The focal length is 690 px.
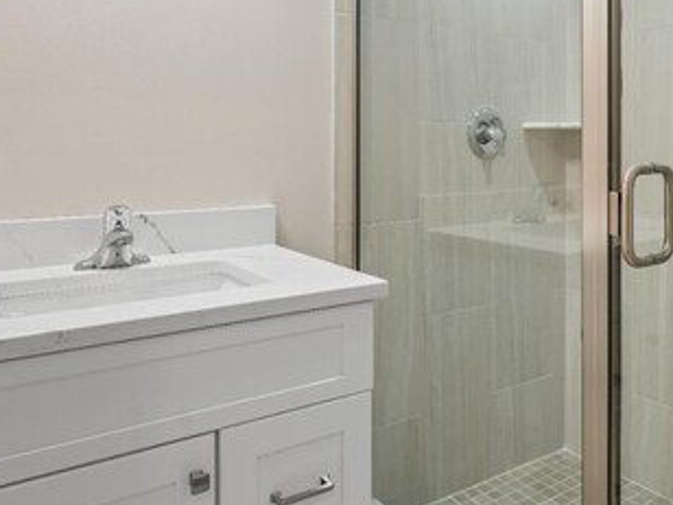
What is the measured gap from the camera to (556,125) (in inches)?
51.3

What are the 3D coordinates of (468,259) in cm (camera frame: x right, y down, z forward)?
(32, 1, 164)

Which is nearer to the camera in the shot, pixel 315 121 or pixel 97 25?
pixel 97 25

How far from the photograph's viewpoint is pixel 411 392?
1820mm

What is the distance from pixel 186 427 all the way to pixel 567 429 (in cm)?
72

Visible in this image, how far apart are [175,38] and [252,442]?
955 mm

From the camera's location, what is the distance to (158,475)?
112 cm

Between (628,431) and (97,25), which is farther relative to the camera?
(97,25)

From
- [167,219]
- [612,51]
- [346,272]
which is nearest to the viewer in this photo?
[612,51]

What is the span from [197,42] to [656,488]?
1.39 m

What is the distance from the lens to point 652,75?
3.85 feet

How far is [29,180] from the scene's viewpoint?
1.53 metres

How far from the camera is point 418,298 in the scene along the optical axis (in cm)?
179

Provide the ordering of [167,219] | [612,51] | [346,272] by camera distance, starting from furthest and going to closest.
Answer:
[167,219] > [346,272] > [612,51]

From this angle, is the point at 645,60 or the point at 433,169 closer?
the point at 645,60

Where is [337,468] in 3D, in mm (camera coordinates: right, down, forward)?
(9, 373, 1270)

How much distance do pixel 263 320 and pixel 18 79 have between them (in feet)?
2.55

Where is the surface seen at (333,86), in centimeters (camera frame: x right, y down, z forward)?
(-1, -46, 187)

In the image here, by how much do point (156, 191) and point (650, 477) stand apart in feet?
3.97

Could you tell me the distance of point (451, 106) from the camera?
160cm

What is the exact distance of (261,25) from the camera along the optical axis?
5.72 feet

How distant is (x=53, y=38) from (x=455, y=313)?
1091 millimetres

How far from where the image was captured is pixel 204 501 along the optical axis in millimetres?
1152
